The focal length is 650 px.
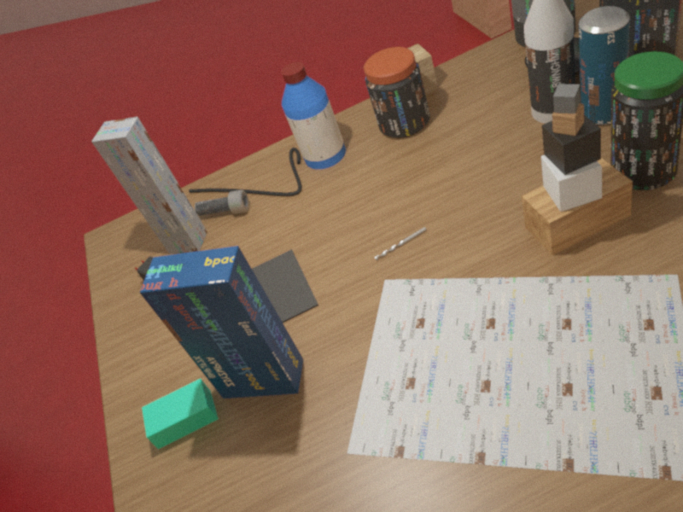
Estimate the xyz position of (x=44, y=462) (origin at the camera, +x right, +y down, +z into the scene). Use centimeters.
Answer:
(-69.1, 48.0, 150.9)

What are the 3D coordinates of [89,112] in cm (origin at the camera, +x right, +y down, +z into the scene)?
(-104.5, -59.6, 268.2)

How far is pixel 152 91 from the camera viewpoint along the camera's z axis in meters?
2.65

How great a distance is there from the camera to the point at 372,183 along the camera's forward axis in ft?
2.81

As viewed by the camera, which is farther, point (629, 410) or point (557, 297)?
point (557, 297)

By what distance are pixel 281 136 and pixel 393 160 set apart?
52.36 inches

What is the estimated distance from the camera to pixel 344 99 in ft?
7.22

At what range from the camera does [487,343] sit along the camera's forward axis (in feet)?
2.10

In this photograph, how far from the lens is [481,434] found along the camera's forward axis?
57.8cm

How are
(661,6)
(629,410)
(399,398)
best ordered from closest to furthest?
(629,410)
(399,398)
(661,6)

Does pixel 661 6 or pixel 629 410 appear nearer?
pixel 629 410

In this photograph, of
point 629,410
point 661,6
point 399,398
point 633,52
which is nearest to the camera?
point 629,410

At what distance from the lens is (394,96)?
850mm

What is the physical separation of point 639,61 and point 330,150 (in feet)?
1.30

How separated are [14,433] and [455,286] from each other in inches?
53.21

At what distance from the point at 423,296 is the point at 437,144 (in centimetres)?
26.2

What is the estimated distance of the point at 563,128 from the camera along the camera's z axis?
2.004 ft

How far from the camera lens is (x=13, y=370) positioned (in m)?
1.75

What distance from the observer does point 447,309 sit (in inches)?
26.85

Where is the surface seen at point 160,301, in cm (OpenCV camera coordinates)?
(-15.9, 4.0, 56.7)

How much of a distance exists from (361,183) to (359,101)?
53.88 inches

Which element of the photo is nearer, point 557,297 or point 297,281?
point 557,297

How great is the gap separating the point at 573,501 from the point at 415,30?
2128 mm
